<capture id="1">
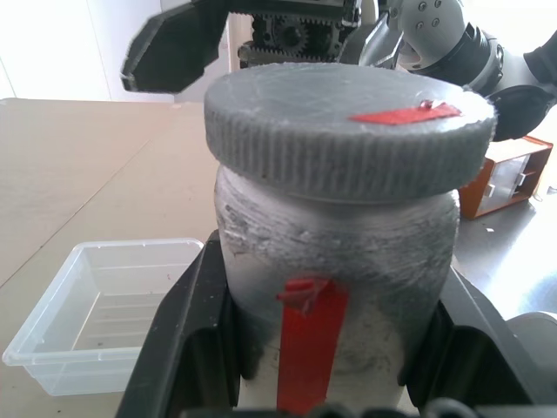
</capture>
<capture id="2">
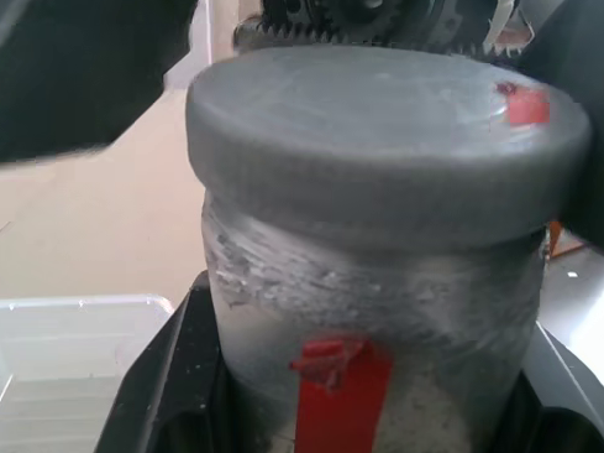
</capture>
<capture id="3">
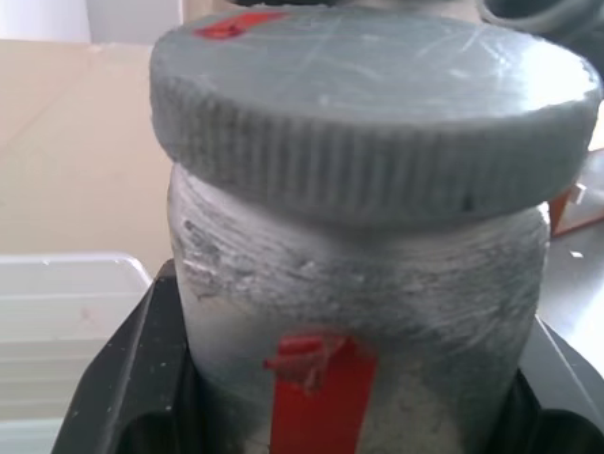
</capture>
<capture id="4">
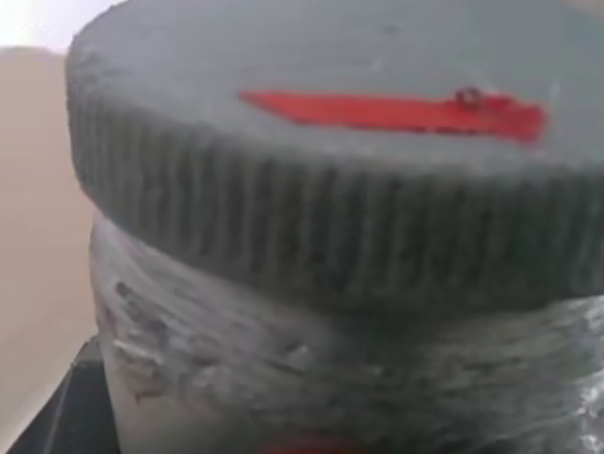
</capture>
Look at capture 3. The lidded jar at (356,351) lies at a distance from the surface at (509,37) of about 4.5 cm.
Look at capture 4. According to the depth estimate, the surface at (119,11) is 6.6 cm from the camera.
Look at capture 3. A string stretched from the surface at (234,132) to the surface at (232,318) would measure 2.0 cm.
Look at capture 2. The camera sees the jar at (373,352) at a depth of 5.4 cm.
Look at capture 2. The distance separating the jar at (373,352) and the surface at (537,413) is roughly 2.4 cm.
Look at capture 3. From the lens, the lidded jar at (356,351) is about 5.6 cm away.
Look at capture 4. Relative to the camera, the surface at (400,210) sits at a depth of 5.2 cm.
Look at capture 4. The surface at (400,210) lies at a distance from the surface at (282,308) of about 1.0 cm.
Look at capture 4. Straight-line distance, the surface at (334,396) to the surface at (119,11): 3.6 cm.
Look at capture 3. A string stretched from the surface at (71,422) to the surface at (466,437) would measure 4.5 cm.
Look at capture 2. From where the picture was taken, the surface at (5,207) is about 40.2 cm away.
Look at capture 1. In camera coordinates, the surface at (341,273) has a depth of 5.5 cm.
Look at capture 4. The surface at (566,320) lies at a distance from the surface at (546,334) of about 0.2 cm.
